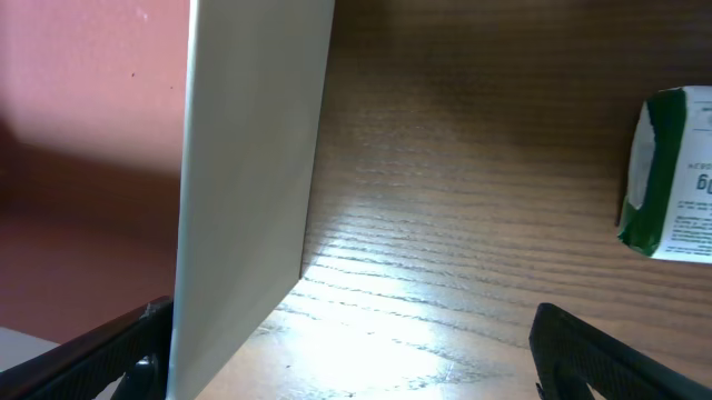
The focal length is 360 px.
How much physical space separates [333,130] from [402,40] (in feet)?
0.156

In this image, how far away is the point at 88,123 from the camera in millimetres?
185

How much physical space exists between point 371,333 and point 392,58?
127mm

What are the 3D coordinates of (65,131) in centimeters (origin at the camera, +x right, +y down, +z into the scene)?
(-15.2, -3.5, 18.9)

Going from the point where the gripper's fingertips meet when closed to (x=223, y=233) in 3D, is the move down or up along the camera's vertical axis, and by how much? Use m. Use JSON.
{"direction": "up", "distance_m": 0.025}

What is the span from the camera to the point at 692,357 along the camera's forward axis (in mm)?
147

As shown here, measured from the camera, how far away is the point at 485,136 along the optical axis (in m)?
0.149

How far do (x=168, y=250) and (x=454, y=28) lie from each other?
0.173m

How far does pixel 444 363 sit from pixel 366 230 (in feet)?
0.241

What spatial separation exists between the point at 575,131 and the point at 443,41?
0.064m

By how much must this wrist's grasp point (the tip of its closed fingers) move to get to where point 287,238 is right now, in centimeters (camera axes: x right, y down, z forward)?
(-2.7, -1.8, 5.5)

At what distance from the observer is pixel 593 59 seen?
137 mm

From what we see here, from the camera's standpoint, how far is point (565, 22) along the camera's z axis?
5.38 inches

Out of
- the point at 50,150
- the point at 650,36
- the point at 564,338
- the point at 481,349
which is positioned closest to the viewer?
the point at 564,338

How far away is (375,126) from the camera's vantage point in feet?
0.518

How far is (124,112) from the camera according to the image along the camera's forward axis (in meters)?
0.180

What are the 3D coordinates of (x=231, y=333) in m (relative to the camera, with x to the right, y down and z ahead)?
(-0.038, 0.043, 0.113)

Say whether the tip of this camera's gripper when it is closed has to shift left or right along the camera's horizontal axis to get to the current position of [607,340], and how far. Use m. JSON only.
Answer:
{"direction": "right", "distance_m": 0.050}

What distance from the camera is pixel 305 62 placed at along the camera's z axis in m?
0.133

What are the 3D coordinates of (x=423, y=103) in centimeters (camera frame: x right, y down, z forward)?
(3.0, -4.0, 15.2)

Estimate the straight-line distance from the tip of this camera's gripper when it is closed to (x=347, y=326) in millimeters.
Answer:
86

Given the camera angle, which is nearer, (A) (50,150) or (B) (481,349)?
(B) (481,349)

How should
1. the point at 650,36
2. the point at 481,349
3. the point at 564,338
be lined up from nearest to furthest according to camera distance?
1. the point at 564,338
2. the point at 650,36
3. the point at 481,349

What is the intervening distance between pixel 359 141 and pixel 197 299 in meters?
0.097

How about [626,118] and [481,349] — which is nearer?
[626,118]

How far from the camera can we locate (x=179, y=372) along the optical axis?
3.36 inches
